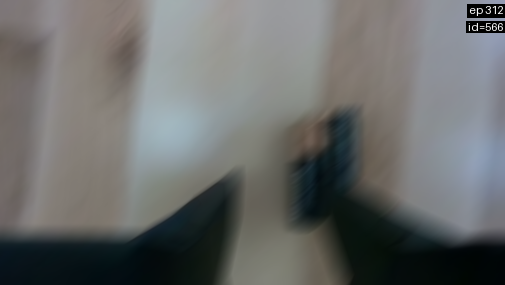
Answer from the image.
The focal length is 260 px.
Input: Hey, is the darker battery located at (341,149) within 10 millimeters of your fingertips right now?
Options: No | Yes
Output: No
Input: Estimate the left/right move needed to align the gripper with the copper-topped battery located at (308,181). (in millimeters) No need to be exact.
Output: 13 millimeters right
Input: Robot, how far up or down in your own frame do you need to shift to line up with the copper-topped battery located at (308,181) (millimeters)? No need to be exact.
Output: 2 millimeters up
